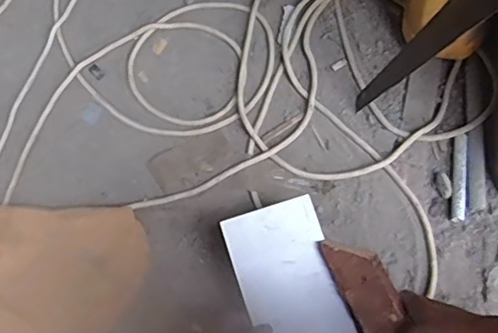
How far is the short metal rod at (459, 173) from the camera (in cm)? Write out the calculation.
Opposite edges: (460, 135), (457, 222)
Physical span ≈ 12.2 cm
Span in the image = √((460 - 457)² + (222 - 135)²) = 87 px
Focal length ≈ 570 px
Distance from the camera = focal length × physical span / span in the image = 570 × 12.2 / 87 = 79.9 cm
